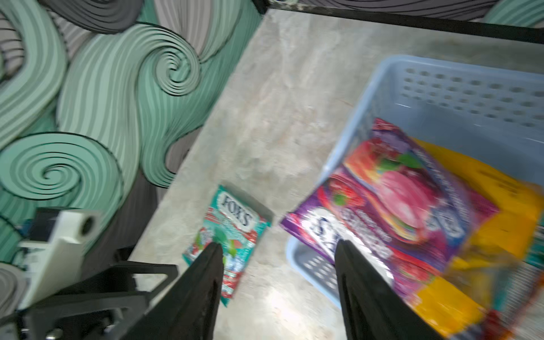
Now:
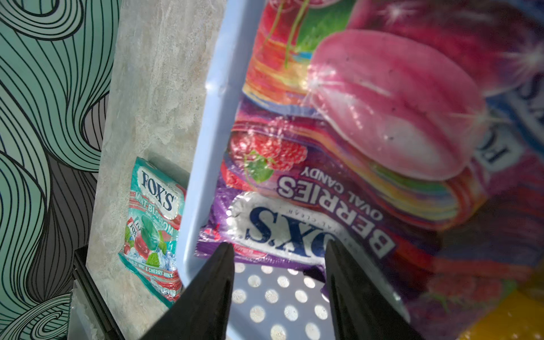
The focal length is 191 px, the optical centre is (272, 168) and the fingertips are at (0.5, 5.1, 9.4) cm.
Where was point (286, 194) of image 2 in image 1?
[344, 217]
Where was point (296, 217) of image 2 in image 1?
[339, 232]
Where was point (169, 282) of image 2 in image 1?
[231, 280]
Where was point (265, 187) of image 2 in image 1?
[336, 208]
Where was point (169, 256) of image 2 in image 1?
[237, 259]
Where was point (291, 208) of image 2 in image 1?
[339, 227]
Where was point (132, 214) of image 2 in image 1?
[205, 224]
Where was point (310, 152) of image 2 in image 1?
[367, 204]
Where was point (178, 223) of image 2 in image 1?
[251, 235]
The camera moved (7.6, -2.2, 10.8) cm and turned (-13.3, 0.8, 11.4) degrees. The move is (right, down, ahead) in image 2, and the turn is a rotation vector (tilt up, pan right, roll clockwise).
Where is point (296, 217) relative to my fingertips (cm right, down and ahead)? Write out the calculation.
Match in image 1: (339, 232)
Lens distortion: small
With the camera's turn undone = (339, 232) rotated by (13.3, -0.8, -11.4) degrees = (340, 172)
Shift in y = 172 - 217 = -45 px
Pixels from centre = 172 - 168 = 4 px
Depth = (focal length × move down - pixels from centre × move ahead) / shift = (191 × (-2.2) - 4 × 10.8) / (-45) = (-420.2 - 43.2) / (-45) = -463.4 / (-45) = 10.3 cm
Right of the camera = (x - centre x) × depth / focal length = (296 - 272) × 10.3 / 191 = 1.3 cm
Down from the camera = (y - centre y) × depth / focal length = (217 - 168) × 10.3 / 191 = 2.6 cm
Offset = (right, down, depth) - fingertips = (1.3, 2.6, 10.3) - (0.5, 5.1, 9.4) = (0.8, -2.5, 0.9) cm
Between the fingers? no
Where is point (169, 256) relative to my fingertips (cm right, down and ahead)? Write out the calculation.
Match in image 1: (237, 259)
Lens distortion: small
With the camera's turn undone = (237, 259) rotated by (13.3, -0.8, -11.4) degrees = (250, 214)
Shift in x = 250 - 169 = 81 px
Pixels from centre = 250 - 272 = -22 px
Depth = (focal length × move right - pixels from centre × move ahead) / shift = (191 × 7.6 - (-22) × 10.8) / 81 = (1451.6 - (-237.6)) / 81 = 1689.2 / 81 = 20.9 cm
Right of the camera ≈ -11.3 cm
Down from the camera ≈ 9.0 cm
Offset = (right, down, depth) - fingertips = (-11.3, 9.0, 20.9) - (0.5, 5.1, 9.4) = (-11.8, 3.9, 11.5) cm
Between the fingers? no
